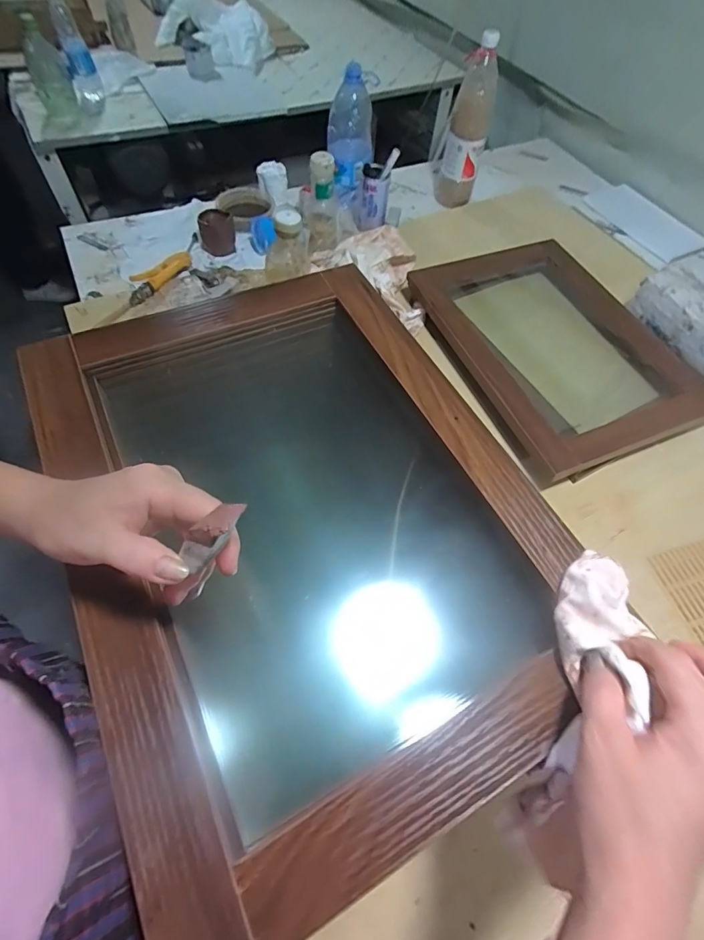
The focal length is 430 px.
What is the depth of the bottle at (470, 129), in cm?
92.9
